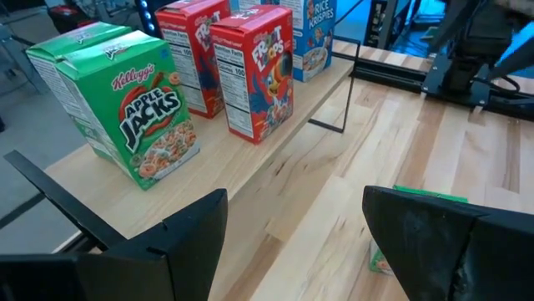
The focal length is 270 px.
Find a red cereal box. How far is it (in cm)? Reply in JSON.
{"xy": [253, 34], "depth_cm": 23.2}
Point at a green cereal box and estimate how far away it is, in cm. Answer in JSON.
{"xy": [47, 53], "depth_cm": 21.2}
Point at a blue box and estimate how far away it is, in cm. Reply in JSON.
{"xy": [312, 12], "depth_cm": 33.0}
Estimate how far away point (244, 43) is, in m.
0.23
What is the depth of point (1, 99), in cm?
245.0
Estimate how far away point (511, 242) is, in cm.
4.7
